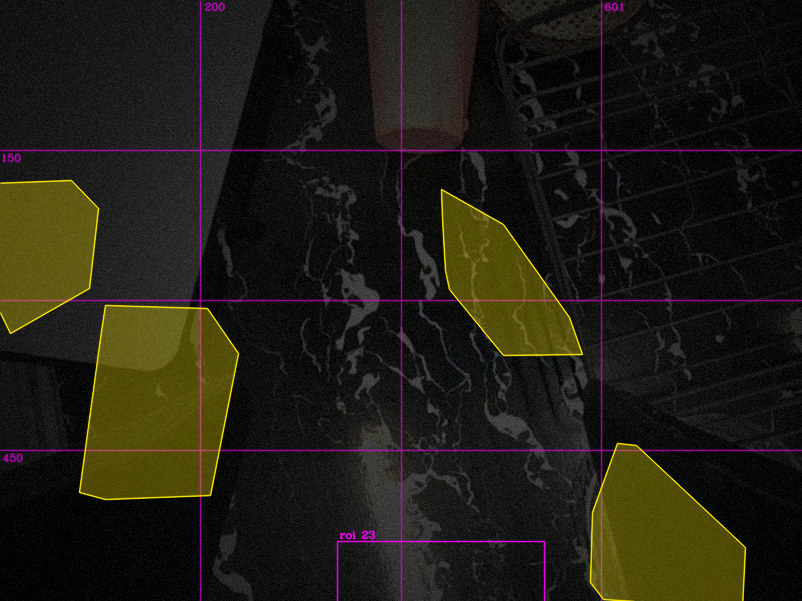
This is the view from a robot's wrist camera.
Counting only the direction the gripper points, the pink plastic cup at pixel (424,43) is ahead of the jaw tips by 11.4 inches.
